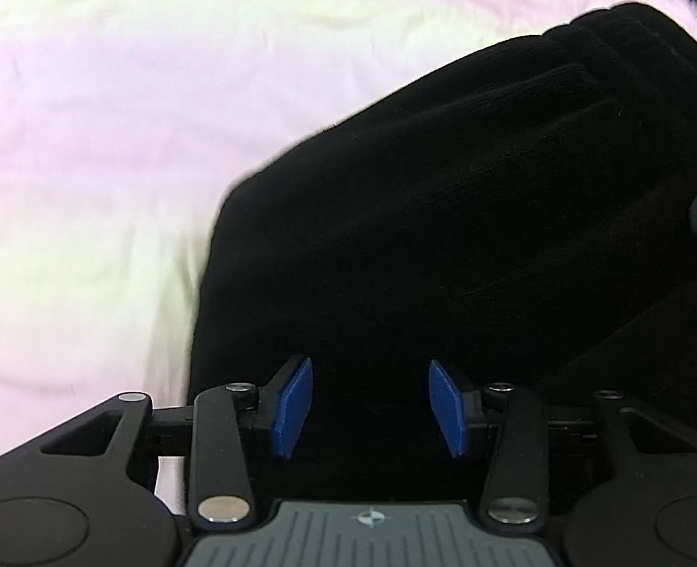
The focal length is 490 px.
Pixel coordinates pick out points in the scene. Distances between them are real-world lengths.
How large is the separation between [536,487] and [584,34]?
0.555ft

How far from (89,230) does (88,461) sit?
0.288 m

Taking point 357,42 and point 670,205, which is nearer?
point 670,205

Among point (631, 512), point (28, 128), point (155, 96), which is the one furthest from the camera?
point (155, 96)

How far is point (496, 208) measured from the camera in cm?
15.7

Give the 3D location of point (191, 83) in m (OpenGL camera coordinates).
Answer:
(-0.155, 0.190, -0.427)

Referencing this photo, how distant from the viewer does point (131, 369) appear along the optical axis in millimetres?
262

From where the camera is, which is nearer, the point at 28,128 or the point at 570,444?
the point at 570,444

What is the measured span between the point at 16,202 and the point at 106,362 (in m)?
0.159

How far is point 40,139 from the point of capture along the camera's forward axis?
0.347 m

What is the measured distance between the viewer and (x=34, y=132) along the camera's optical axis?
13.76 inches

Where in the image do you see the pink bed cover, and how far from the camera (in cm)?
(104,71), 41.6 cm

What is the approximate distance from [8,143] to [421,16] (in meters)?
0.543

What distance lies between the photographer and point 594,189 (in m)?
0.146

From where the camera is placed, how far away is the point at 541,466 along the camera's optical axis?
0.228ft

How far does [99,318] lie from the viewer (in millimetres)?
275

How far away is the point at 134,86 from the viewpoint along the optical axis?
0.410m

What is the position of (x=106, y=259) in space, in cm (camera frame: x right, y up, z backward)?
(-16.4, 1.4, -30.1)
